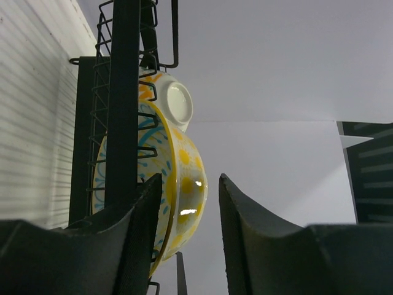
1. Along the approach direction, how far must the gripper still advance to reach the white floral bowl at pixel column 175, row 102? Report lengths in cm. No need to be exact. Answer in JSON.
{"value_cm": 16}
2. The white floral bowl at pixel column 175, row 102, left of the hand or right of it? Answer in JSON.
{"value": "left"}
